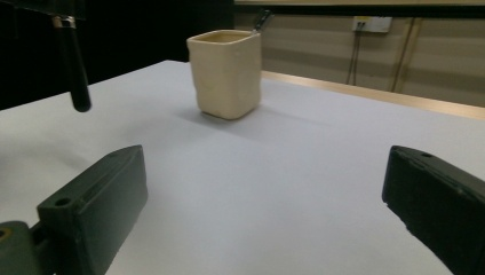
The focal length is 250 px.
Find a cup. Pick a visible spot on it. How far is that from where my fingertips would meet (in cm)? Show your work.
Where the fingertips would meet: at (261, 151), depth ≈ 11.2 cm
Cup: at (224, 50), depth ≈ 29.9 cm
Ahead = object depth - fingertip depth = 29.9 - 11.2 = 18.7 cm
Right of the fingertips ≈ -3.0 cm
Down from the fingertips ≈ -11.0 cm
Distance = √(ahead² + right² + down²) = √(18.7² + (-3.0)² + (-11.0)²) = 21.9 cm
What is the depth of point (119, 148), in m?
0.314
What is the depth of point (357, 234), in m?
0.191
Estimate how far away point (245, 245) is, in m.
0.188
